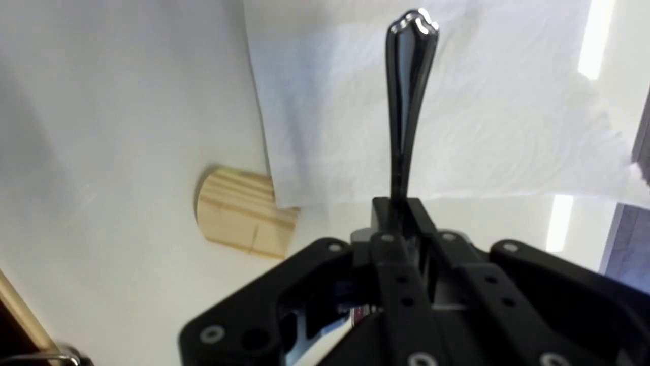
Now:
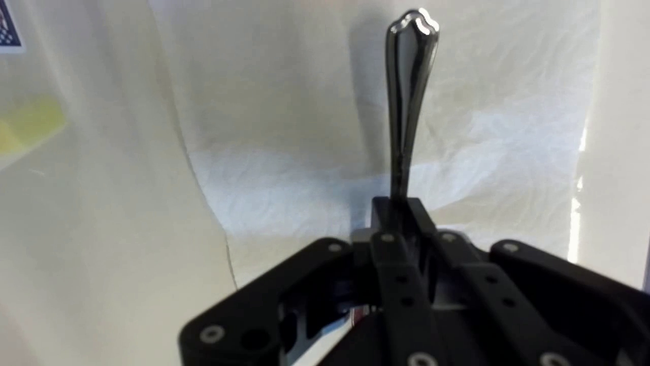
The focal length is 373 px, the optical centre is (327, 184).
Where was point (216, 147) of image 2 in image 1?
out of view
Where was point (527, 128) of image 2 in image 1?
out of view
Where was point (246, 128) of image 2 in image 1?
out of view
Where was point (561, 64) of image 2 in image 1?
out of view
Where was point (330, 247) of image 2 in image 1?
on the gripper
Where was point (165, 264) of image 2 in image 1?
[181, 23]
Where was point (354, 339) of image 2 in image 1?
on the gripper
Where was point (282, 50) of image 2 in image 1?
out of view
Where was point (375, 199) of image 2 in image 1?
on the gripper
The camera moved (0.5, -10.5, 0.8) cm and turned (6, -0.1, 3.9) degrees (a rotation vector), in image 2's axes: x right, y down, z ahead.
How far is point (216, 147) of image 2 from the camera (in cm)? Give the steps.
In image 1: out of view, so can't triangulate
Estimated depth ≈ 17.8 cm
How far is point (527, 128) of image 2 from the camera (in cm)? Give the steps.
In image 1: out of view, so can't triangulate
Estimated depth ≈ 16.7 cm
